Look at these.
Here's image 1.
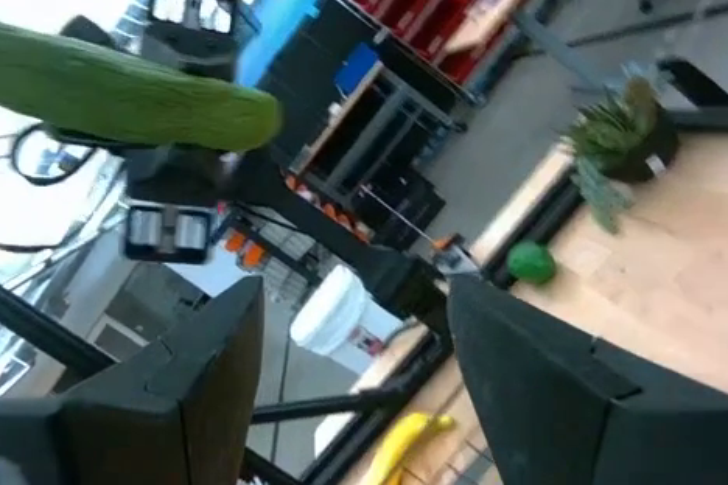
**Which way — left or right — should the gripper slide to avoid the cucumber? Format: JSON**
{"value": "right"}

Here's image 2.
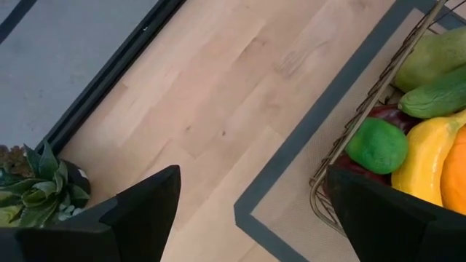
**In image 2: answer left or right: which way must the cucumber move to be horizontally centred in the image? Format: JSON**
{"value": "left"}

